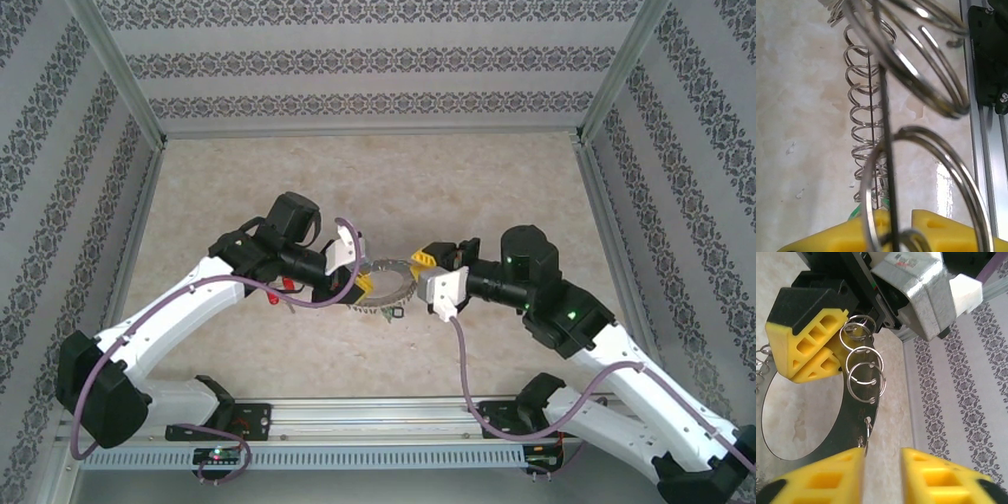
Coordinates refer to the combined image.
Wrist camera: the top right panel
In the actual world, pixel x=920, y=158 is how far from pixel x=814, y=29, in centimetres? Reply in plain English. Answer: Between pixel x=920, y=158 and pixel x=814, y=29, the distance is 23.7 centimetres.
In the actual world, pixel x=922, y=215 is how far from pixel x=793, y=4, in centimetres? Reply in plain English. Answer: Between pixel x=922, y=215 and pixel x=793, y=4, the distance is 42.7 centimetres.
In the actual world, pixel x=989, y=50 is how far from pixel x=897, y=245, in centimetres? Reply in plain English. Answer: Between pixel x=989, y=50 and pixel x=897, y=245, the distance is 39.6 centimetres.
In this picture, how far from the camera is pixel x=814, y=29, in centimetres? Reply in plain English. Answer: The z-distance from the camera to pixel x=814, y=29 is 41.4 centimetres.
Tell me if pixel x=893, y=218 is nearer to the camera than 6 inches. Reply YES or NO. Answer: YES
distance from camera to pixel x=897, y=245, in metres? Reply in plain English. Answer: Relative to the camera, pixel x=897, y=245 sits at a depth of 0.070 metres.
